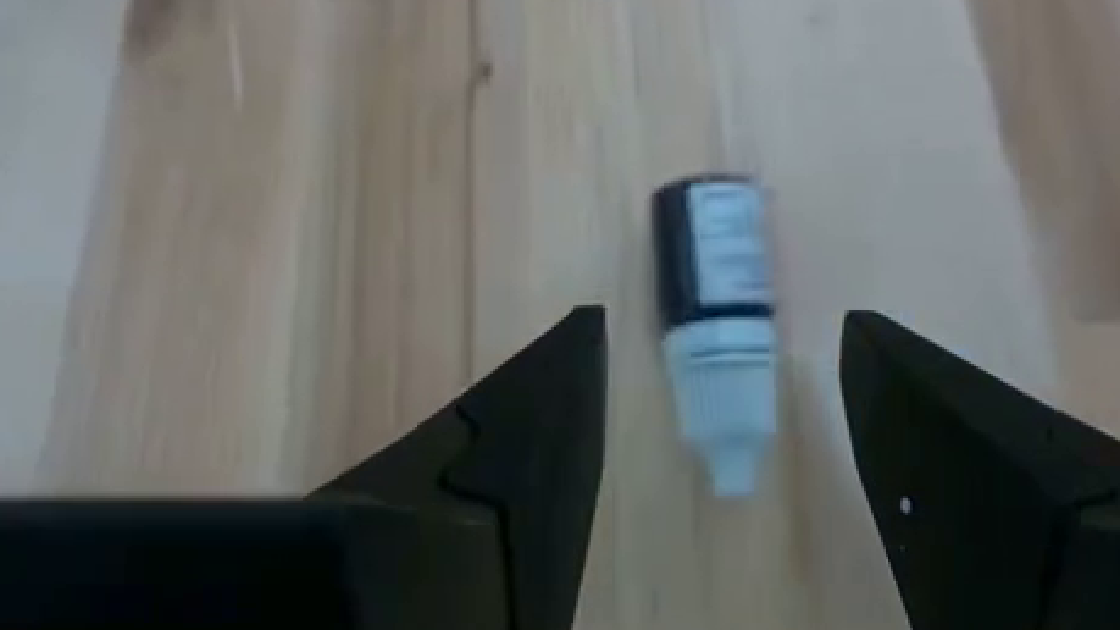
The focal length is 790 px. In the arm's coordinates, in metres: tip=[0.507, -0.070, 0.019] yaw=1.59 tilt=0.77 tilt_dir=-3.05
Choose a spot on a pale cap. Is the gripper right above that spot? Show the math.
Pale cap: at (723, 384)
Going straight down, the gripper lands at: (727, 361)
Gap right in the picture: about -0.001 m
Gap up in the picture: about -0.003 m
Picture right, in the arm's axes = (cos(yaw), sin(yaw)) = (cos(1.59), sin(1.59)) = (-0.019, 1.000)
Picture up, in the arm's axes = (-sin(yaw), cos(yaw)) = (-1.000, -0.019)
Move = gap right * picture right + gap up * picture up = -0.001 * (-0.019, 1.000) + (-0.003) * (-1.000, -0.019) = (0.003, -0.001) m
Goal = tip + move = (0.507, -0.070) + (0.003, -0.001) = (0.510, -0.071) m
Distance to move = sqrt(0.003^2 + (-0.001)^2) = 0.003 m
Lined up (within 0.02 m)? 0.003 < 0.02, so yes
